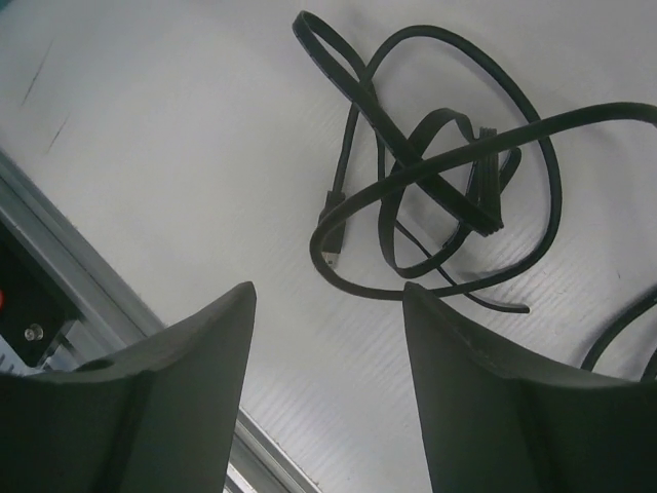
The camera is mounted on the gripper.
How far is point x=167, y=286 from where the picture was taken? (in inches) 11.1
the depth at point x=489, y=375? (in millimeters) 73
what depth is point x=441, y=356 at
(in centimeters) 10.4
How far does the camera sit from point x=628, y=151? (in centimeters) 19.2
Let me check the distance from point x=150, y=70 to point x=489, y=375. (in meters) 0.282
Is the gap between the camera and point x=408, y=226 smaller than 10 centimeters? No
